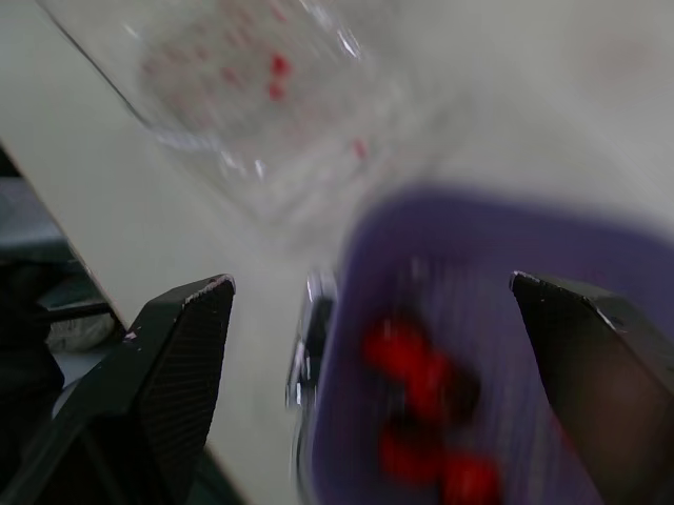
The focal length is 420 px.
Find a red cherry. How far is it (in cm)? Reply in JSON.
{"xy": [411, 446], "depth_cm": 17.7}
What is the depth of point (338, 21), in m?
0.258
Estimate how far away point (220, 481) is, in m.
0.210
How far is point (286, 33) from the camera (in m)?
0.260
